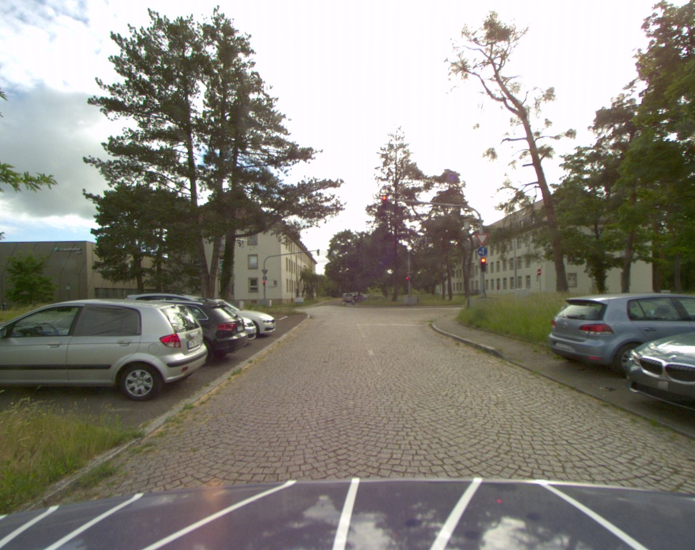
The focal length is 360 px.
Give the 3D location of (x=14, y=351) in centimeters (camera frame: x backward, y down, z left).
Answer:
(-523, 110, 473)

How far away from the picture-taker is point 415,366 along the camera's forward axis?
7.79 metres

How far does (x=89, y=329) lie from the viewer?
5379 millimetres

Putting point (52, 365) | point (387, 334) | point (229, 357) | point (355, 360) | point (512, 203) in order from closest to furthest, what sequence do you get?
point (52, 365) → point (229, 357) → point (355, 360) → point (387, 334) → point (512, 203)

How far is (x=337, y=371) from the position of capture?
25.1ft

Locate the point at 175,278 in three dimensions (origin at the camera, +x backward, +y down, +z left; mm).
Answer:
(-46943, 534, 21900)

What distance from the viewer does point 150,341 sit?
17.6ft

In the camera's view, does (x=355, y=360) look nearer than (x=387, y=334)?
Yes

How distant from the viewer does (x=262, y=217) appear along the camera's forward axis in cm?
2509

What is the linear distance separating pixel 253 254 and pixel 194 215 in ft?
110

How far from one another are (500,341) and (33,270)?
51.0 meters

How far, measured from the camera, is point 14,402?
5.64m

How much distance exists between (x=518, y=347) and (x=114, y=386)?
924 cm

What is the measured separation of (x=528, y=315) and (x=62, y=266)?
211 ft

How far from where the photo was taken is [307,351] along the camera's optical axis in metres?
10.7

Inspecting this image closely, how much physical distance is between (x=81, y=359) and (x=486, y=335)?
36.8 ft

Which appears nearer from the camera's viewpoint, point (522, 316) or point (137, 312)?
point (137, 312)

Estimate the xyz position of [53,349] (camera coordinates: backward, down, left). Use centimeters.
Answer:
(-525, 108, 421)

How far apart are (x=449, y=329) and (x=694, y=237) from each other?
16380 mm

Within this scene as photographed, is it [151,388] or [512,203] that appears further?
[512,203]

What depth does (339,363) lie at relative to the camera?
8.59m

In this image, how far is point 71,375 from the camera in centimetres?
518

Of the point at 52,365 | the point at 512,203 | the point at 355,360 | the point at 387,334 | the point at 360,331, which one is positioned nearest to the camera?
the point at 52,365
